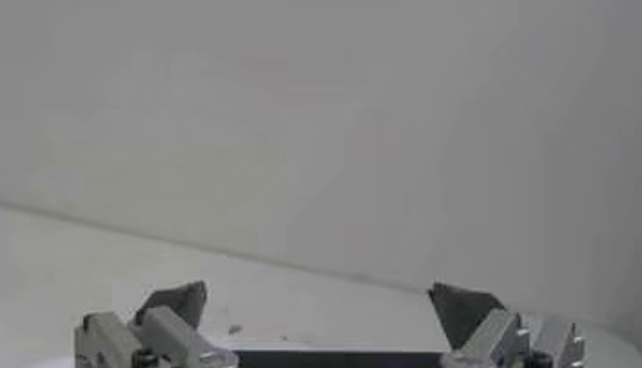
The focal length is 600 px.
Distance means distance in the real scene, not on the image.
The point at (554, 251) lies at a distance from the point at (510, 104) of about 14.6 centimeters.
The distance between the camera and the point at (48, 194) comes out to 61.4 centimeters.
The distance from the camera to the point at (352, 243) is 59.1 centimeters.
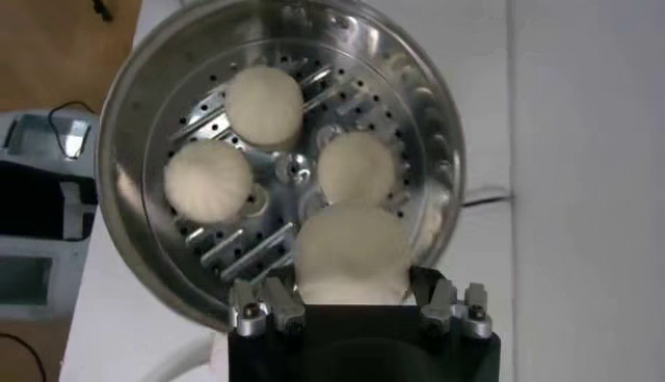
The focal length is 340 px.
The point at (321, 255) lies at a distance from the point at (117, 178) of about 17.9 centimeters.
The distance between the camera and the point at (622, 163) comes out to 36.9 centimeters.
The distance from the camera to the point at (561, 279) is 42.9 centimeters.
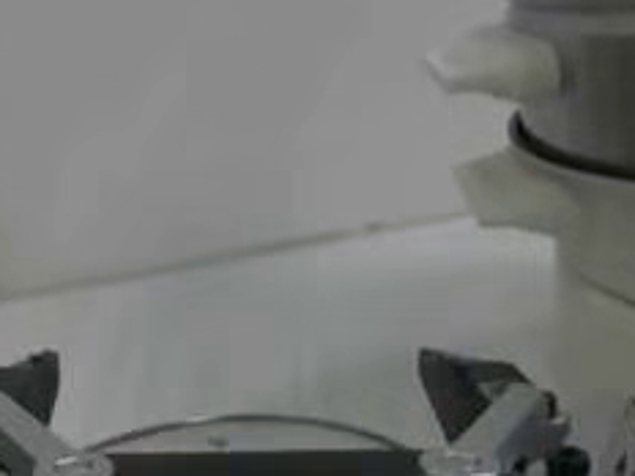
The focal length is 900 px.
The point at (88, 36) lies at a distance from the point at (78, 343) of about 25.6 centimeters.
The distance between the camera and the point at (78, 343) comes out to 67.4 centimeters.
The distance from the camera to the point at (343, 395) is 53.9 centimeters.
